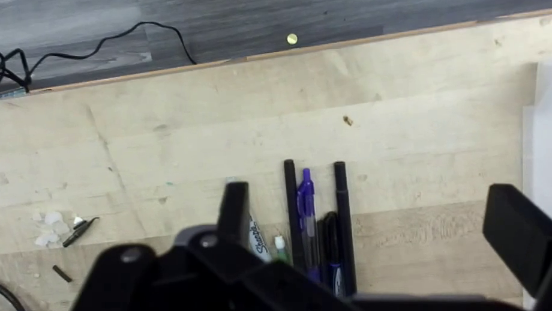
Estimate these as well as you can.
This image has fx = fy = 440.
| farther from viewpoint pixel 354,18 vs pixel 305,105 | pixel 354,18 |
| estimated 3D distance, pixel 318,138 to pixel 508,216 | 21 centimetres |
| pixel 188,149 camera distance | 36 centimetres |
